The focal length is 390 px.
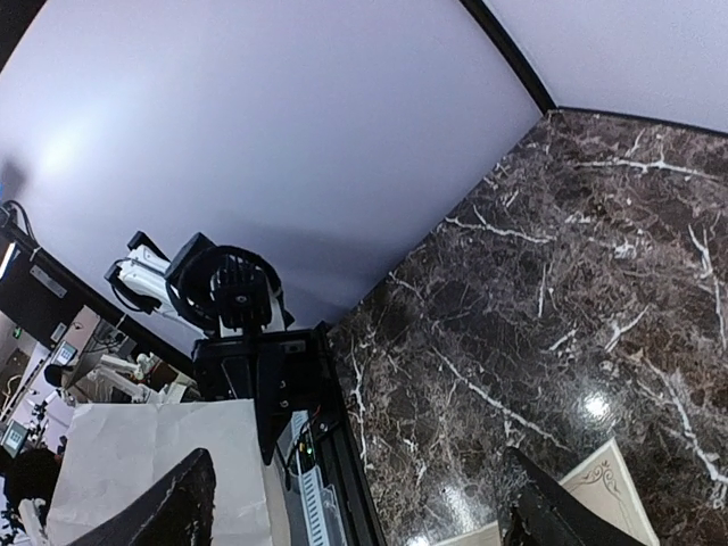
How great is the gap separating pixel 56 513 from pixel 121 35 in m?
0.76

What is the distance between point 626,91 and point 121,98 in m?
0.92

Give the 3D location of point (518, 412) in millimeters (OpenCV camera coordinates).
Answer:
(187, 157, 399)

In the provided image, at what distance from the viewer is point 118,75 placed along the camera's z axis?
1.909ft

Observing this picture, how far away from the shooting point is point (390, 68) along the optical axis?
0.69 m

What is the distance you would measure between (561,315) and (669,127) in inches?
14.36

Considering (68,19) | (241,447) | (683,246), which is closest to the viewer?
(241,447)

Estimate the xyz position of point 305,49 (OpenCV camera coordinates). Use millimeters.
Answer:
(-90, -419, 644)

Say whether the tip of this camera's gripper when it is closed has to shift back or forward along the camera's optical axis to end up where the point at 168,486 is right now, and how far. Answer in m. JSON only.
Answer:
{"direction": "back", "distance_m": 0.022}

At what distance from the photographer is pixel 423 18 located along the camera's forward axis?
65.8 centimetres

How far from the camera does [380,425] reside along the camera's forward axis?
1.785 feet

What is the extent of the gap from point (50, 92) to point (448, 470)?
93.6 centimetres

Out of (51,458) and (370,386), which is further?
(51,458)

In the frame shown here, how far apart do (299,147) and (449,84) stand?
1.099 feet

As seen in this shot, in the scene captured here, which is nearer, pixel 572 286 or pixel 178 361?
pixel 572 286

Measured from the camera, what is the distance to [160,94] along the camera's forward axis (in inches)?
24.31

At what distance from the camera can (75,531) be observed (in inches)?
5.99

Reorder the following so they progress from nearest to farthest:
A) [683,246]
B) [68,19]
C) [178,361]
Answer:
[683,246]
[68,19]
[178,361]

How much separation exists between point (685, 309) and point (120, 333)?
120.8 centimetres

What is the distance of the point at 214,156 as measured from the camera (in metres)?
0.69

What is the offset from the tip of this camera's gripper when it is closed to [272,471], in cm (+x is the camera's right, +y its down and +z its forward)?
(-5.3, 7.6, 13.3)

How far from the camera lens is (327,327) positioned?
2.886 ft

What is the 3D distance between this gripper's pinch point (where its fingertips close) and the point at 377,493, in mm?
443

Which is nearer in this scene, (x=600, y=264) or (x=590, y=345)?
(x=590, y=345)

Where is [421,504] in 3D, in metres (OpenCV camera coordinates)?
(0.081, 0.275, 0.406)

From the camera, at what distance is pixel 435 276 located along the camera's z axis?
68.4 cm

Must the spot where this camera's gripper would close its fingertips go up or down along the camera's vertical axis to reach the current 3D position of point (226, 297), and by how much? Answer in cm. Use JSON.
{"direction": "up", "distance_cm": 3.7}
